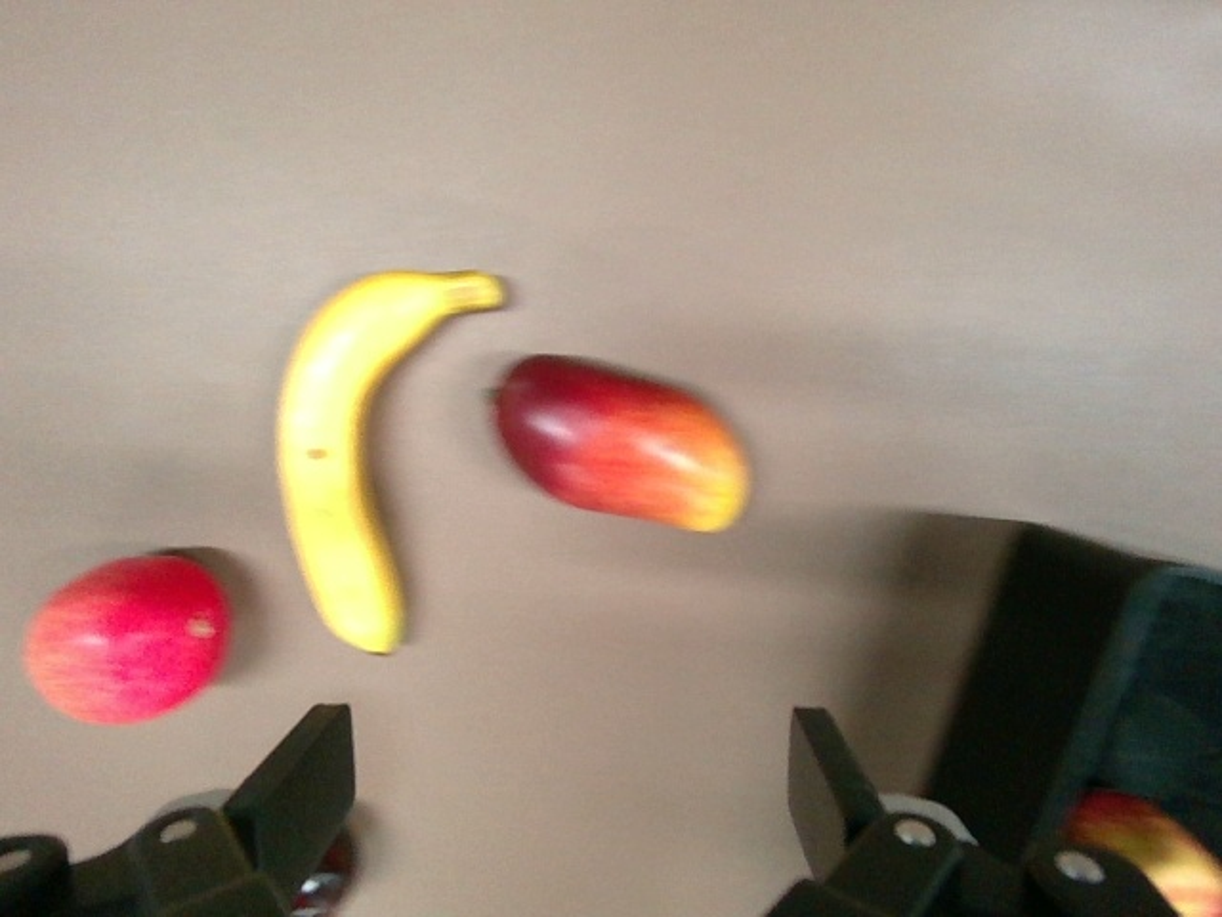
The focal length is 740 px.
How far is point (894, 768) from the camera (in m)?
0.403
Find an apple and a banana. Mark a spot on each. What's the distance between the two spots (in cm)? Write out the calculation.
Apple: pixel (128, 640), depth ≈ 31.8 cm
Banana: pixel (379, 316), depth ≈ 32.6 cm
Difference across the image ≈ 17.7 cm
Depth difference = 32.6 - 31.8 = 0.8 cm
Total distance = √(difference across the image² + depth difference²) = √(17.7² + 0.8²) = 17.7 cm
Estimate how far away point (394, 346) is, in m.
0.333
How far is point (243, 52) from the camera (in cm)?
33.3
